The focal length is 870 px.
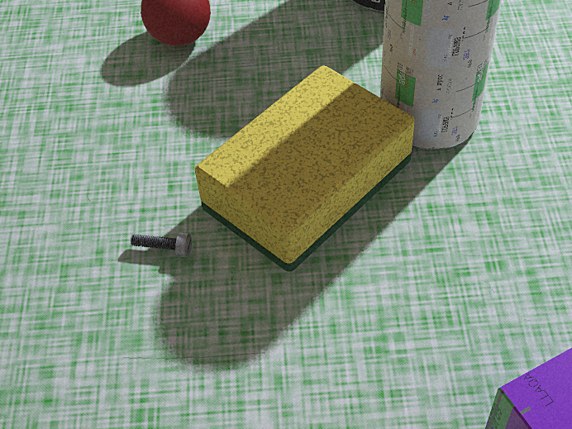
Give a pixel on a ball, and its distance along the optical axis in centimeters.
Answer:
[175, 11], 47.8 centimeters

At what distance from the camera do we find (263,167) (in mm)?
405

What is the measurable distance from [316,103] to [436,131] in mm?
62

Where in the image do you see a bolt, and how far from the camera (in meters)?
(165,243), 0.412 meters

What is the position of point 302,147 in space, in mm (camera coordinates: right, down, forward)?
(8, -32, 412)

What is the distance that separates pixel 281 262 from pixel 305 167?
46 mm

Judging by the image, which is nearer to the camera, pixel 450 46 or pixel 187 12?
pixel 450 46

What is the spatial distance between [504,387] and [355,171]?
12.8cm

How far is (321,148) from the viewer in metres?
0.411

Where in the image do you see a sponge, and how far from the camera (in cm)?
[305, 166], 40.4 cm

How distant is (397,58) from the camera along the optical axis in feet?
1.342

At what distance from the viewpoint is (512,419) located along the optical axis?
0.318 m

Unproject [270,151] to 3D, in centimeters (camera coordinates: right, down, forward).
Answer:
(-0.7, -3.0, 41.1)

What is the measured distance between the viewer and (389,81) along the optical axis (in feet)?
1.398

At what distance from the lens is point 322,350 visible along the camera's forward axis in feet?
1.251

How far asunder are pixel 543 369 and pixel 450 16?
0.156 meters

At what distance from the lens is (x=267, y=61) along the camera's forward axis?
49.7 centimetres

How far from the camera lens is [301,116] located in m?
0.424

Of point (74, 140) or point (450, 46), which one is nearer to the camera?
point (450, 46)

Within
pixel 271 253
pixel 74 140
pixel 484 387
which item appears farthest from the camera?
pixel 74 140
